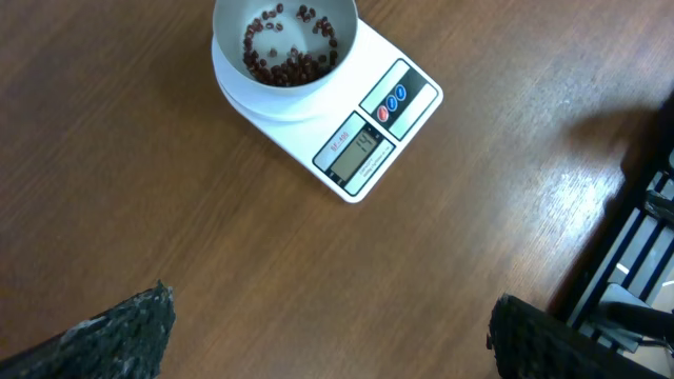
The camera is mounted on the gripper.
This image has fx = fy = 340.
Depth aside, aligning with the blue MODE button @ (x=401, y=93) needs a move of 6.5 centimeters right and 0.8 centimeters up.
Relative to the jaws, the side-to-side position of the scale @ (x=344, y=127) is 0.7 centimeters right.
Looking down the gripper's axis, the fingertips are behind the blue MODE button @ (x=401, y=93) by 28.4 centimeters.
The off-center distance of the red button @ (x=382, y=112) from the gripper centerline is 4.5 centimeters right.
